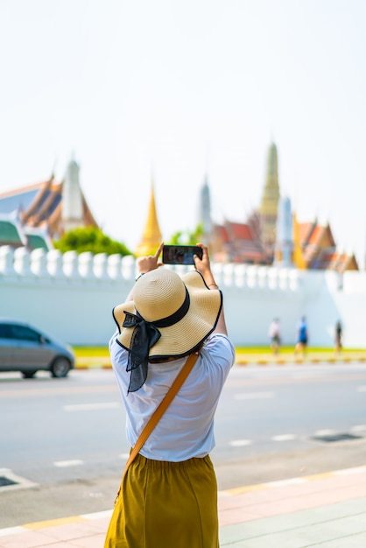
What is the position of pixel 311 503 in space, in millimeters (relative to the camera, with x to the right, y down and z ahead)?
(1100, 1970, 6770)

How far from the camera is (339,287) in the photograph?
147ft

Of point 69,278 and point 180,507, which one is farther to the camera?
point 69,278

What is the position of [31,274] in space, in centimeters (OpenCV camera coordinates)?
(-624, 2, 3262)

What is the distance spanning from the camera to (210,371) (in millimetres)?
3309

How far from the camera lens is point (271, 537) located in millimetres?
5543

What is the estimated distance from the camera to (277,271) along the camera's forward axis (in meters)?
44.5

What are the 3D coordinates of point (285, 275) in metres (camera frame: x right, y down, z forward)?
(5.83, 0.07, 44.75)

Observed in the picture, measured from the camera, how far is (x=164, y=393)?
3260 millimetres

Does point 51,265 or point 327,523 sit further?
point 51,265

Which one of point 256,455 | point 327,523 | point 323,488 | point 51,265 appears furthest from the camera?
point 51,265

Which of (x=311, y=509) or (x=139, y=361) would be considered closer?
(x=139, y=361)

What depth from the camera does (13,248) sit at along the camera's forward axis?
2539 inches

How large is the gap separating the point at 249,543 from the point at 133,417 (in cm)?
241

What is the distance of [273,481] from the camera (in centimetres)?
836

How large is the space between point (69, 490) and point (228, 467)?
84.0 inches

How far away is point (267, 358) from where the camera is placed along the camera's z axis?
1201 inches

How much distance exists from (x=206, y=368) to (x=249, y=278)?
1533 inches

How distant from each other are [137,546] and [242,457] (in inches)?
263

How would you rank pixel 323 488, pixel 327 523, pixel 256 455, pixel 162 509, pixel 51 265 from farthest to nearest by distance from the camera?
pixel 51 265
pixel 256 455
pixel 323 488
pixel 327 523
pixel 162 509

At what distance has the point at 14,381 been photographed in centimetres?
1836

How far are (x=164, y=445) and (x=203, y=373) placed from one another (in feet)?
1.11

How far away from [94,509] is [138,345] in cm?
419
